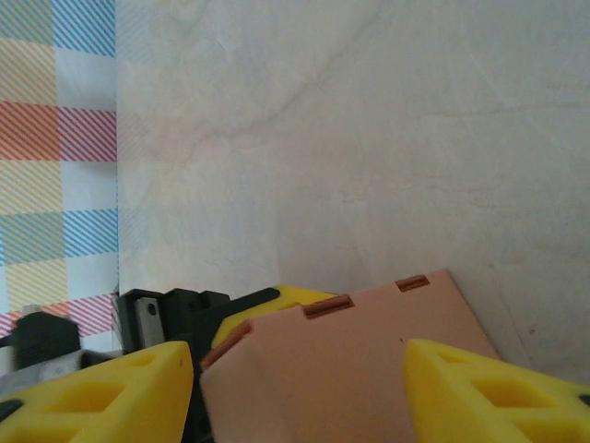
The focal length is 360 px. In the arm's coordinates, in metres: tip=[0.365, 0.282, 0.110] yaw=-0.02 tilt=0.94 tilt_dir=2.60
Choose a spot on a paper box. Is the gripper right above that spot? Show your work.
Paper box: pixel (350, 369)
Spot straight below the gripper: (417, 315)
Error right in the image ≈ 0.001 m
Error up in the image ≈ -0.009 m
Image right, in the arm's axes = (cos(yaw), sin(yaw)) = (cos(-0.02), sin(-0.02)) = (1.000, -0.020)
Image up, in the arm's axes = (-sin(yaw), cos(yaw)) = (0.020, 1.000)
Move = error right × image right + error up × image up = 0.001 × (1.000, -0.020) + (-0.009) × (0.020, 1.000) = (0.001, -0.009) m
Target = tip + move = (0.365, 0.282) + (0.001, -0.009) = (0.366, 0.273) m
Length of the move = √(0.001² + (-0.009)²) = 0.009 m
Lined up (within 0.02 m)? 0.009 < 0.02, so yes
